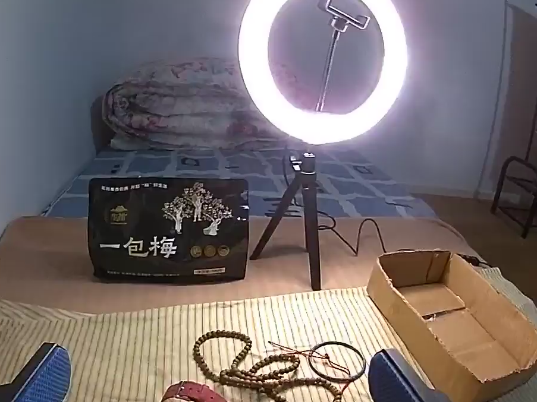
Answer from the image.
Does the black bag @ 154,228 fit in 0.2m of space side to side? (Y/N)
Y
